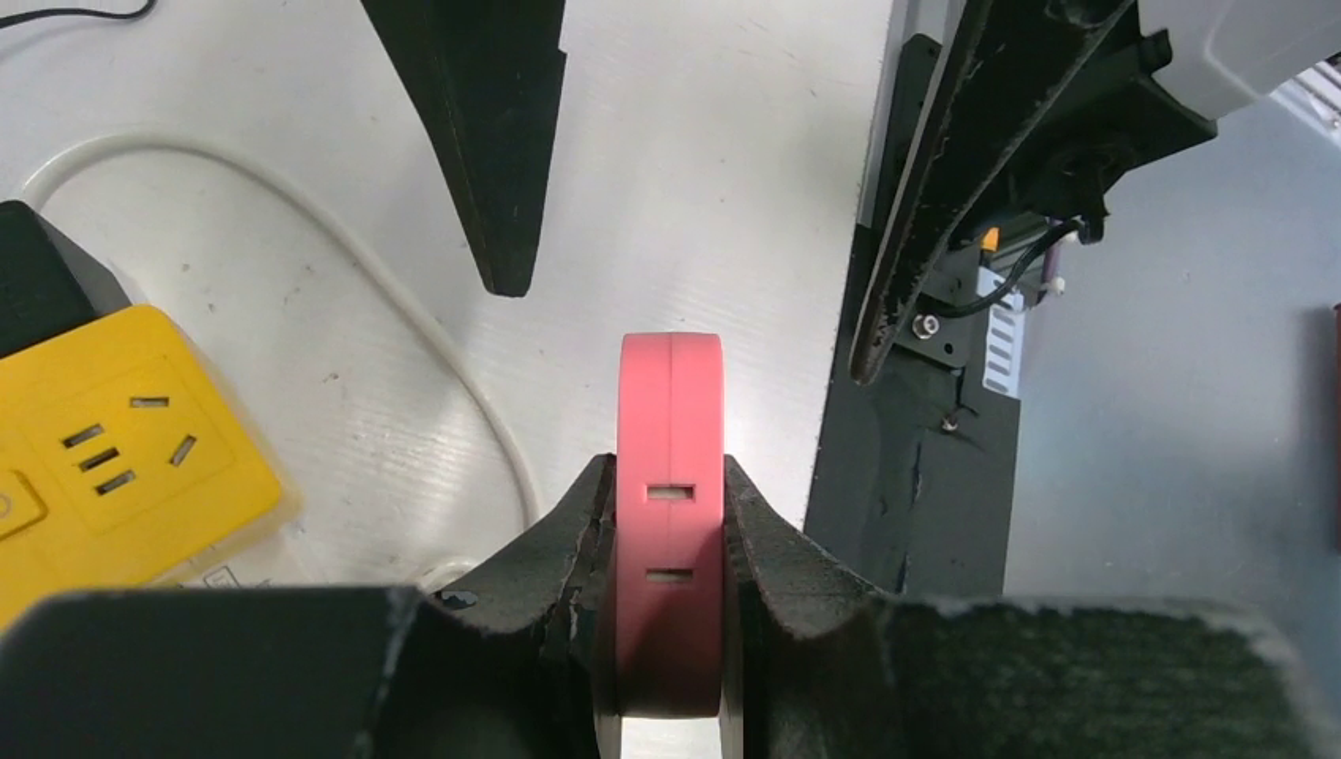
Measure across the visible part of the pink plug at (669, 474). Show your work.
True size ≈ 6.3 cm
Opposite edges: (669, 334), (669, 717)
Size in pixels = 717 - 334 = 383 px
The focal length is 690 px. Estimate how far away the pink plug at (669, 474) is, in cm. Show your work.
Depth = focal length * true size / size in pixels = 690 * 6.3 / 383 = 11.3 cm
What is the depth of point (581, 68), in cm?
34.1
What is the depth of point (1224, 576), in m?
0.465
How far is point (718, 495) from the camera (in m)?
0.109
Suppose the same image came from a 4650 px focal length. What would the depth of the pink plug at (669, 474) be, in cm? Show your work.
Depth = focal length * true size / size in pixels = 4650 * 6.3 / 383 = 76.5 cm
